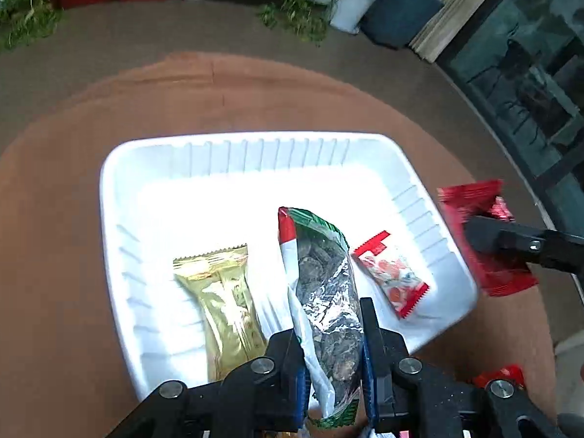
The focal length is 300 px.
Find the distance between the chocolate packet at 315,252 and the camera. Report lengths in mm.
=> 104 mm.
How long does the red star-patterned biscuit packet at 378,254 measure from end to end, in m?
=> 0.076 m.
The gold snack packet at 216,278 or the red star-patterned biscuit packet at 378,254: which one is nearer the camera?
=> The gold snack packet.
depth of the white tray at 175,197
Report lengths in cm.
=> 22.2 cm.
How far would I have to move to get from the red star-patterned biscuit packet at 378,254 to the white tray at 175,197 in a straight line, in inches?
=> 7.5 in.
